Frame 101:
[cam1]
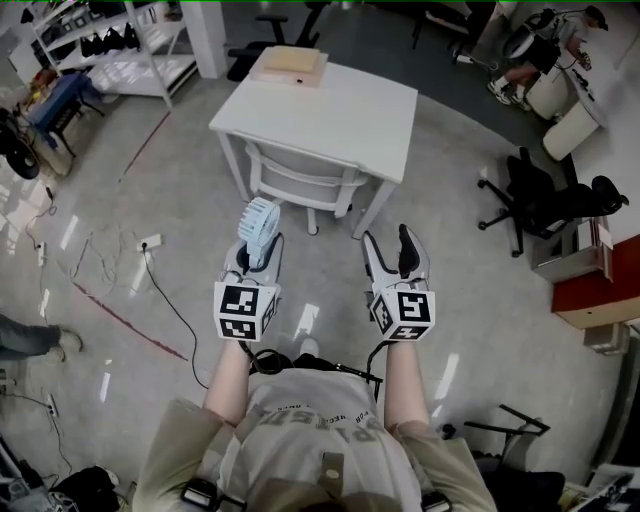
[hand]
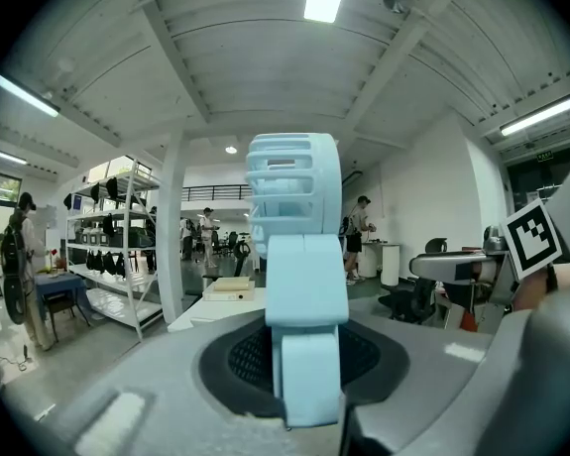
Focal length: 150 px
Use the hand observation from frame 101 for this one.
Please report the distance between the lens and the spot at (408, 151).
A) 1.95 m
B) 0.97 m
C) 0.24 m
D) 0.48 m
A) 1.95 m
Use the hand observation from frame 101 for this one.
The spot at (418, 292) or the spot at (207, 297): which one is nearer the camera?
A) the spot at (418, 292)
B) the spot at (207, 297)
B) the spot at (207, 297)
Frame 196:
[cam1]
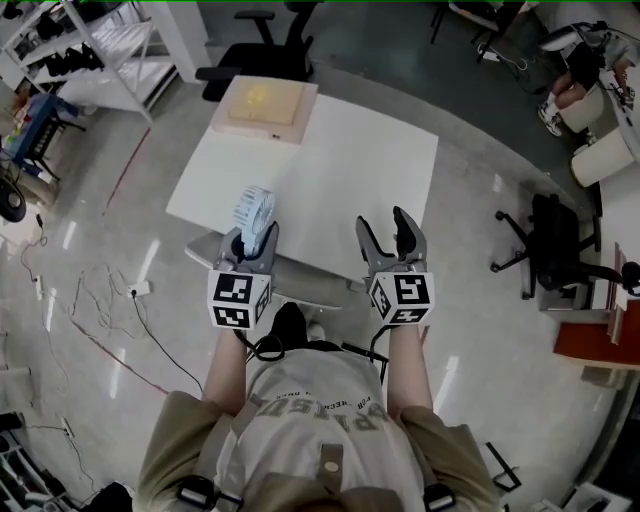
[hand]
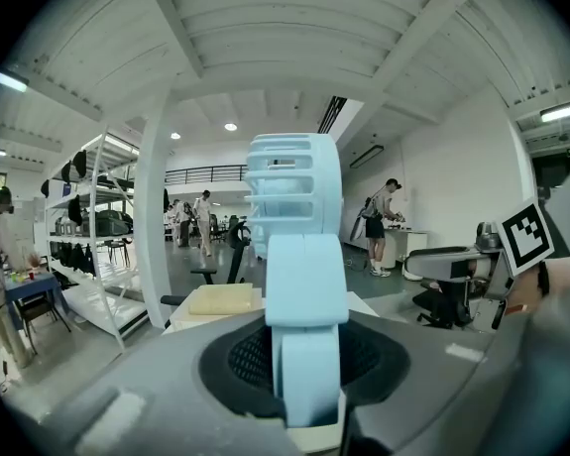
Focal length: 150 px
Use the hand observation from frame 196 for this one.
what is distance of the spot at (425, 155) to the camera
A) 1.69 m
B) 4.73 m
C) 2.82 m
A) 1.69 m
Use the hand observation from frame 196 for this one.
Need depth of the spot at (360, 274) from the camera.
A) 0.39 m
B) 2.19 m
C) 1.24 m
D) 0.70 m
B) 2.19 m
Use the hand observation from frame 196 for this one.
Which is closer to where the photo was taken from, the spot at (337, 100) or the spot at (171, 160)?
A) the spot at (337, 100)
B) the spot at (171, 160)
A) the spot at (337, 100)
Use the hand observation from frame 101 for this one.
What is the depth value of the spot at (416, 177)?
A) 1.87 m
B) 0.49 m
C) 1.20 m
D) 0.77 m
A) 1.87 m
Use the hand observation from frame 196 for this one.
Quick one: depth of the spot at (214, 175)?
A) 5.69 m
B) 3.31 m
A) 5.69 m
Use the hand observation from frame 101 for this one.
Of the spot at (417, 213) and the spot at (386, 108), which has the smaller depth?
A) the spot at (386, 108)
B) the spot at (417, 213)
A) the spot at (386, 108)
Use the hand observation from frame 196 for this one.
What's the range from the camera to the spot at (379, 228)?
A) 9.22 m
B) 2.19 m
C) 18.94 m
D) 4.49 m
B) 2.19 m
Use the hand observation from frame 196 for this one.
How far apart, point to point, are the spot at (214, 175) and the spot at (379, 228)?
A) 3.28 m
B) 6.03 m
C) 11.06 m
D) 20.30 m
B) 6.03 m
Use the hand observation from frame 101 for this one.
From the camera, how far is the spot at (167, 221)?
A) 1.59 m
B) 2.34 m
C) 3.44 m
A) 1.59 m
